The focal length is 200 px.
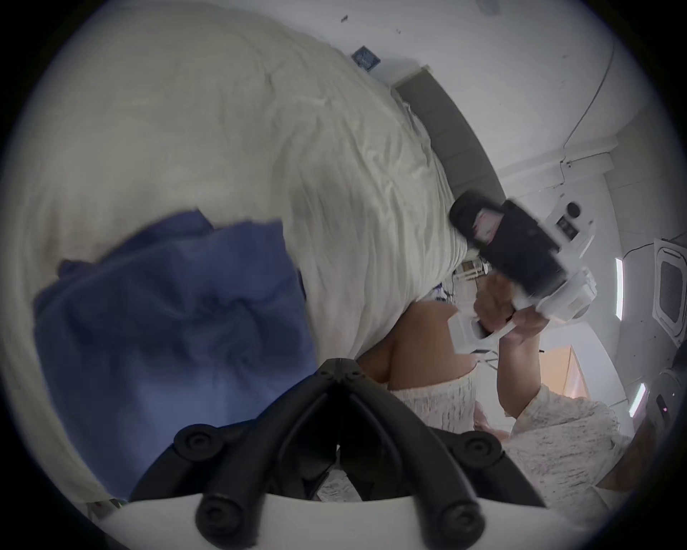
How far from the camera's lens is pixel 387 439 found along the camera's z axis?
48mm

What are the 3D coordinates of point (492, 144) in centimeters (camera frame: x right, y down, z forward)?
(208.1, -184.4, 193.2)

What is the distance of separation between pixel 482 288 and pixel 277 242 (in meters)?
0.25

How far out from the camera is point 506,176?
8.606ft

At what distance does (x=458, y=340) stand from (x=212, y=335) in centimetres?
27.7

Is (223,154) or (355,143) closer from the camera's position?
(223,154)

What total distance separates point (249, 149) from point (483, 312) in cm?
34.4

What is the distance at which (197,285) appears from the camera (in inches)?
5.05

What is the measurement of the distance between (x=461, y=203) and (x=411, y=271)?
31.9cm

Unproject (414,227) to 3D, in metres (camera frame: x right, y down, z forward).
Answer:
(0.178, -0.121, 0.484)

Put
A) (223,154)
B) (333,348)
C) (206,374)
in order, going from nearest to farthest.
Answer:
(206,374) → (223,154) → (333,348)

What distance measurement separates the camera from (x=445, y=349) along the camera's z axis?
32.2 cm

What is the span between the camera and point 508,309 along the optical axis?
18.2 cm

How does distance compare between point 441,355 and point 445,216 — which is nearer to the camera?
point 441,355

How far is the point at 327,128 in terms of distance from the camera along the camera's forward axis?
306mm

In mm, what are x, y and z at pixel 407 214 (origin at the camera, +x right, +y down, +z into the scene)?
(154, -149, 467)

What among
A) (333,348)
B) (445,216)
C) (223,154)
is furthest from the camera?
(445,216)

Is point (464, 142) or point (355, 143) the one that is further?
point (464, 142)

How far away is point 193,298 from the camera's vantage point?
126mm

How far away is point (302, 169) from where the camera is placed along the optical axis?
0.24 meters

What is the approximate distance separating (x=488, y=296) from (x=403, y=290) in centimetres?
18.2

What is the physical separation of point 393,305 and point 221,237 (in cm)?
28.7

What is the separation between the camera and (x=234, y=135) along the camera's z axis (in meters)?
0.17
